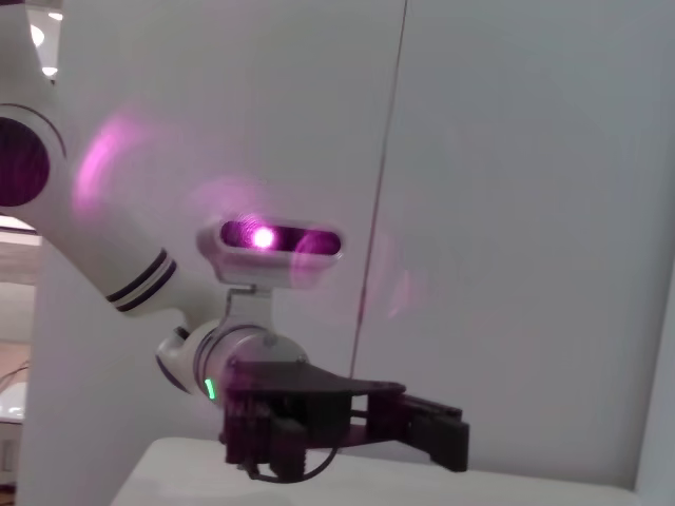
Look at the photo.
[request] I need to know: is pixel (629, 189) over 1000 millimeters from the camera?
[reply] no
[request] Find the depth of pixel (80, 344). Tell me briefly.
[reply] 781 millimeters or so.
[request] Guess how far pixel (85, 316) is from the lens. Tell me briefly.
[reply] Approximately 776 millimeters.
